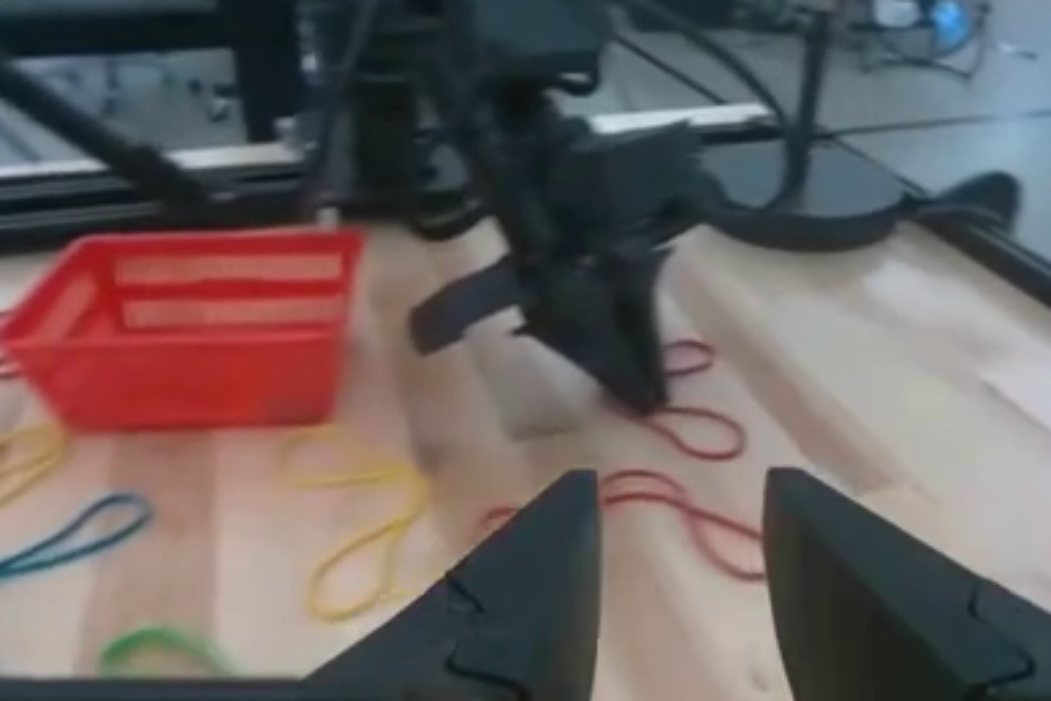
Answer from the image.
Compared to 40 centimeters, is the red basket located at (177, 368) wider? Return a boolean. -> False
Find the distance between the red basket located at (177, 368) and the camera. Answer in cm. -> 39.7
